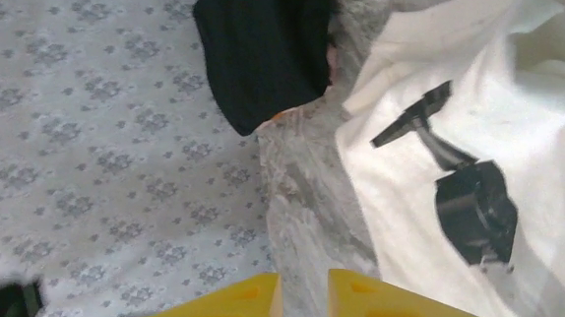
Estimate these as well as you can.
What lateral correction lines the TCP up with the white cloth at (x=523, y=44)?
Approximately 0.071 m right.
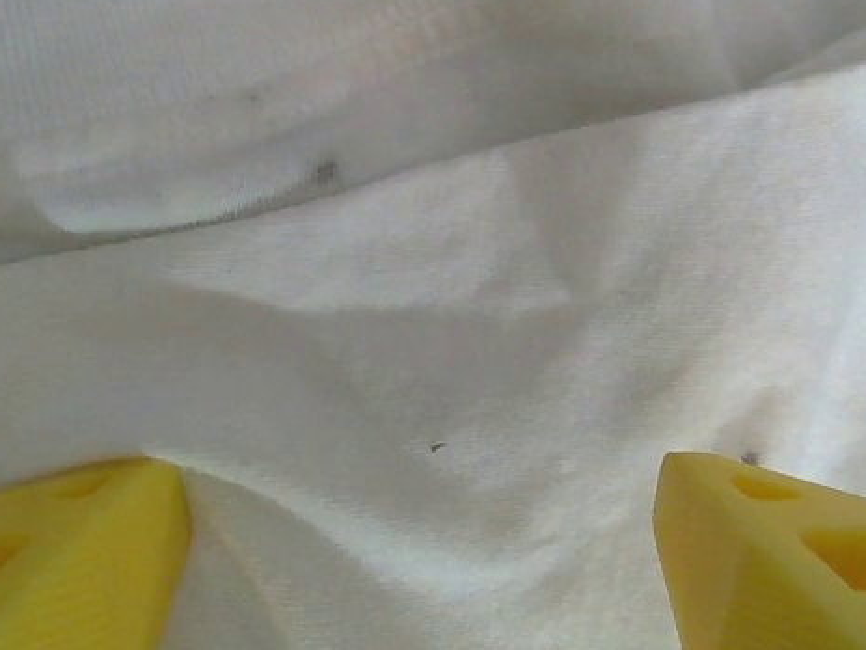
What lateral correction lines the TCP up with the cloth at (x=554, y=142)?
Approximately 0.021 m right.
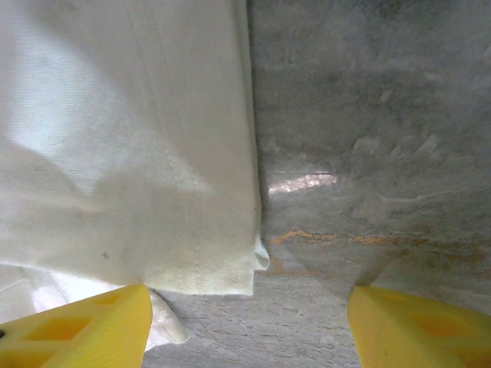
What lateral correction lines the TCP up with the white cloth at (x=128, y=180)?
Approximately 0.036 m left.
